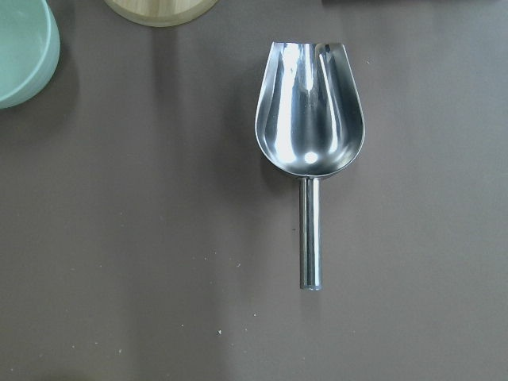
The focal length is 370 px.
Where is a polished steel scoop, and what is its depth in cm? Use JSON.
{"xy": [311, 143], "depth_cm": 34.1}
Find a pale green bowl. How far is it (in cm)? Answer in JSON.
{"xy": [32, 55], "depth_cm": 36.7}
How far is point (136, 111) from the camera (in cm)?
37.1
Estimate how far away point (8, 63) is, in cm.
36.7
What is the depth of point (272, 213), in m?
0.361
